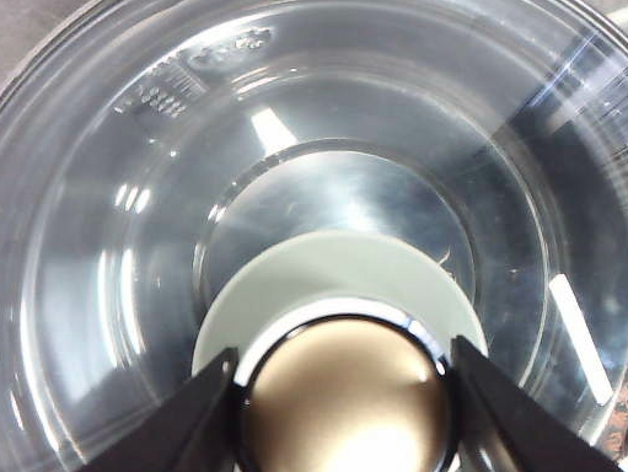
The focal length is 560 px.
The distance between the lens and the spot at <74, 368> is 8.3 inches.
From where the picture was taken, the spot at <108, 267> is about 9.1 inches away.
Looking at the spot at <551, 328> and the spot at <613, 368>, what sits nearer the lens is the spot at <613, 368>.
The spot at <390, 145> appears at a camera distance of 10.2 inches.
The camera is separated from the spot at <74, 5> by 11.9 inches.
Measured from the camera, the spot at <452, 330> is 5.9 inches away.
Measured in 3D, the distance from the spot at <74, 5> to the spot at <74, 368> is 7.7 inches.
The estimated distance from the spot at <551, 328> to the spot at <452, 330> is 4.6 inches.
